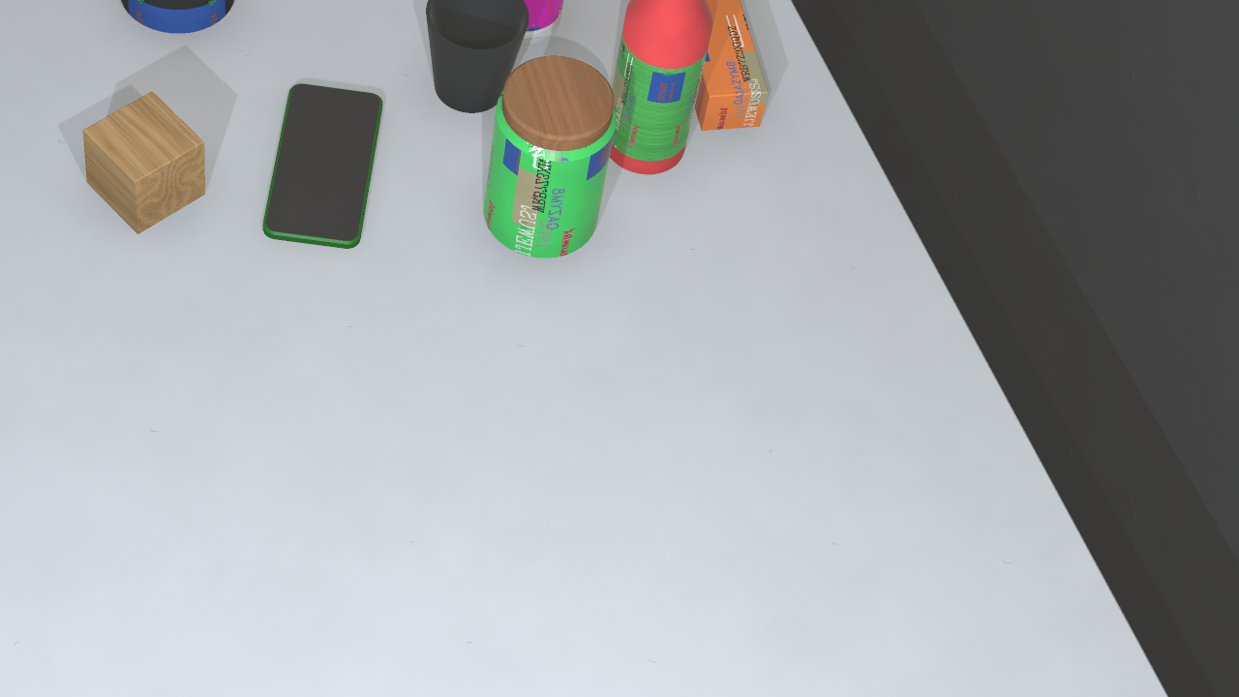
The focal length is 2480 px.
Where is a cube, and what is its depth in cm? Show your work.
Location: (144, 162)
Edge pixels: (115, 111), (174, 211)
Apparent size = √((174 - 115)² + (211 - 111)²) = 116 px
True size ≈ 7.9 cm
Depth = focal length · true size / apparent size = 2480 · 7.9 / 116 = 168.9 cm
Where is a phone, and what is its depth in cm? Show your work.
Location: (323, 166)
Edge pixels: (275, 158), (371, 174)
Apparent size = √((371 - 275)² + (174 - 158)²) = 97 px
True size ≈ 6.8 cm
Depth = focal length · true size / apparent size = 2480 · 6.8 / 97 = 173.9 cm
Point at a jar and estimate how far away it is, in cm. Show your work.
Location: (549, 156)
Edge pixels: (530, 256), (566, 57)
Apparent size = √((566 - 530)² + (256 - 57)²) = 202 px
True size ≈ 14.6 cm
Depth = focal length · true size / apparent size = 2480 · 14.6 / 202 = 179.2 cm
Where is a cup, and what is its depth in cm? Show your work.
Location: (473, 49)
Edge pixels: (431, 56), (516, 56)
Apparent size = 516 - 431 = 85 px
True size ≈ 6.1 cm
Depth = focal length · true size / apparent size = 2480 · 6.1 / 85 = 178.0 cm
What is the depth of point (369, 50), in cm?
183.7
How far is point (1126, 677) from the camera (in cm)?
160.5
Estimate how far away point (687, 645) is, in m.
1.578
